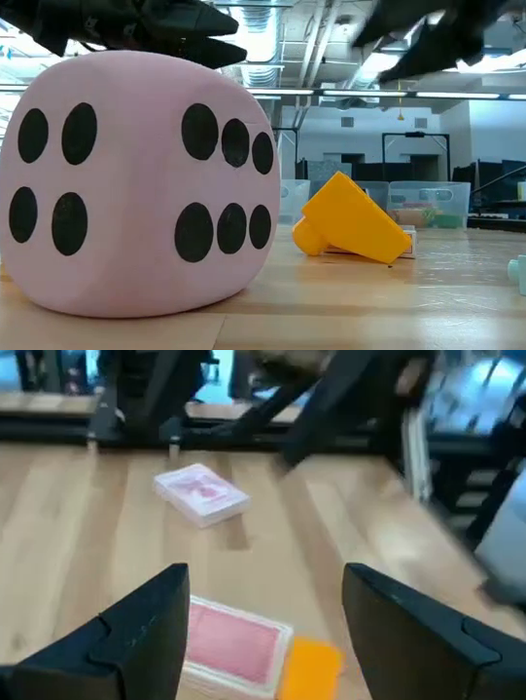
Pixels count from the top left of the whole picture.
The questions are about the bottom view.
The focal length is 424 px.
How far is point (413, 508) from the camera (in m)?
0.520
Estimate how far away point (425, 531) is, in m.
0.478
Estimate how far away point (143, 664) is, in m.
0.067
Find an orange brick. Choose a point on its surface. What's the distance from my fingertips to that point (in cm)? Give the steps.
Where the fingertips would meet: pixel (273, 583), depth ≈ 11.0 cm
Orange brick: pixel (308, 675), depth ≈ 26.1 cm
Ahead = object depth - fingertip depth = 26.1 - 11.0 = 15.1 cm
Right of the fingertips ≈ 3.6 cm
Down from the fingertips ≈ 8.4 cm
Straight-line distance = sqrt(ahead^2 + right^2 + down^2) = sqrt(15.1^2 + 3.6^2 + 8.4^2) = 17.7 cm
